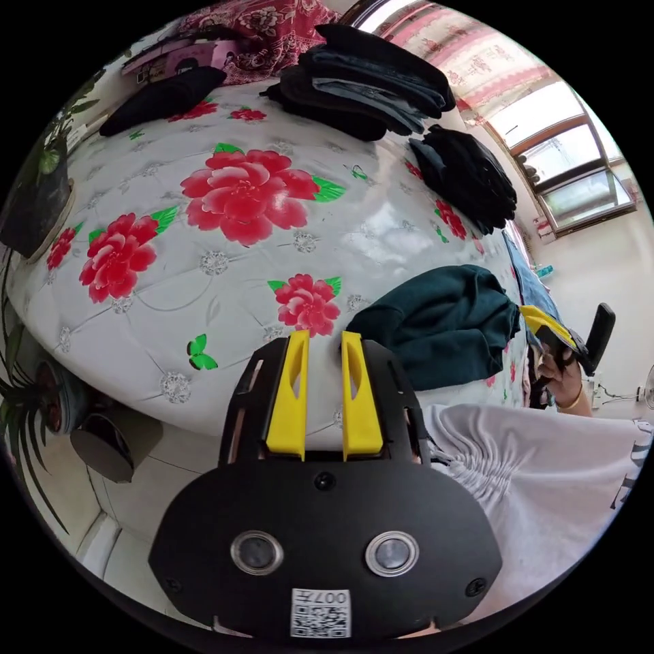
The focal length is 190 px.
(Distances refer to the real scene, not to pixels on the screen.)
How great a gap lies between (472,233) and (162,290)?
2.991 ft

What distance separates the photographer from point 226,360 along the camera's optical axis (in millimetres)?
199

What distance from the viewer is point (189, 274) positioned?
19.8cm

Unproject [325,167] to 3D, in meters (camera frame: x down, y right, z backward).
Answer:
(-0.335, -0.005, -0.308)

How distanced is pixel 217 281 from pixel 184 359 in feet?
0.336

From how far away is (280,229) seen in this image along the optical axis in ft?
0.832

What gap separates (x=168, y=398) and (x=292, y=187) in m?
0.362

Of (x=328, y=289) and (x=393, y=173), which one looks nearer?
(x=328, y=289)

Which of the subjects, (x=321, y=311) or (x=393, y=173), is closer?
(x=321, y=311)

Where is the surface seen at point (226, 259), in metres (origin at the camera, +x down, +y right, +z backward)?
(-0.094, -0.133, -0.219)

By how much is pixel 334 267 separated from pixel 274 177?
198 millimetres

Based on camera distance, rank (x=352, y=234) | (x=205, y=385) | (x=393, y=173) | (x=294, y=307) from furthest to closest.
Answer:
(x=393, y=173) > (x=352, y=234) > (x=294, y=307) > (x=205, y=385)

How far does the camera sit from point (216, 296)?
20.8cm

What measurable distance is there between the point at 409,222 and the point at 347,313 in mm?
300

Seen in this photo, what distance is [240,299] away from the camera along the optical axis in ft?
0.719

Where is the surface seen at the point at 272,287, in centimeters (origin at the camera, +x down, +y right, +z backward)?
(-5.7, -7.3, -23.8)

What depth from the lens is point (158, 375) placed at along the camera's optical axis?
16.4 cm

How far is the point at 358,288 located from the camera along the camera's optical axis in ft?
0.959

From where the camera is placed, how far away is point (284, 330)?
0.765ft

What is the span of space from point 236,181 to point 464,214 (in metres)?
0.792

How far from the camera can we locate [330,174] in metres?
0.310

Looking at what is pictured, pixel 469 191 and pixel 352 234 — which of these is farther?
pixel 469 191

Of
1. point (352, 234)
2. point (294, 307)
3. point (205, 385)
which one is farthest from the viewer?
point (352, 234)
